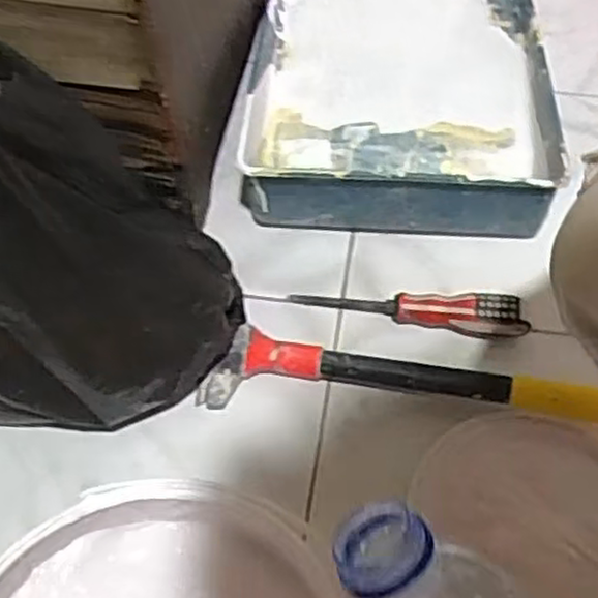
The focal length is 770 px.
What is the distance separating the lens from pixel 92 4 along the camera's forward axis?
0.476m

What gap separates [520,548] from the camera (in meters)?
0.531

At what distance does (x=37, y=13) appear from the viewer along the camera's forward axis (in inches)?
19.22

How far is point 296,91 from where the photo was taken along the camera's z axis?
76.5 centimetres

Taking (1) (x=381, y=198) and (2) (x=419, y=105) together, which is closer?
(1) (x=381, y=198)

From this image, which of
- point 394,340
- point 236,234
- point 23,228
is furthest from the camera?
point 236,234

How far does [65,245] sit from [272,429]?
8.70 inches

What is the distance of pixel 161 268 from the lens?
21.46 inches

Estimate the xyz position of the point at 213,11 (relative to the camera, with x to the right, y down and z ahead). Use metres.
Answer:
(-0.075, -0.253, 0.670)

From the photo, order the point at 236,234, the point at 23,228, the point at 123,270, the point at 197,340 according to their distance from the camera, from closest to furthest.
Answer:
the point at 23,228 < the point at 123,270 < the point at 197,340 < the point at 236,234

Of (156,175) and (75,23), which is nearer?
(75,23)

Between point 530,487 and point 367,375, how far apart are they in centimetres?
14.5

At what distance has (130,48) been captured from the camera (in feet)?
1.657

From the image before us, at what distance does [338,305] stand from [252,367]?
0.312 ft

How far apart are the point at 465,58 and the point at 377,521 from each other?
64.6 cm

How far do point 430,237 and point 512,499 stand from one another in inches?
9.82

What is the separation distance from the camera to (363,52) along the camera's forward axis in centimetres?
81.0

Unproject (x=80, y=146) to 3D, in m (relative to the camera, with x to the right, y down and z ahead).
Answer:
(-0.141, -0.099, 0.503)

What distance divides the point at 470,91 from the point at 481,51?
0.214ft

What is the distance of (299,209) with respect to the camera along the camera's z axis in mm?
673

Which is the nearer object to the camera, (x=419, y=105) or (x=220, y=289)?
(x=220, y=289)

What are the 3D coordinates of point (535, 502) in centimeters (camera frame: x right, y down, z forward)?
(17.0, 14.5, 54.8)

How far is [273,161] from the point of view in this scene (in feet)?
2.396
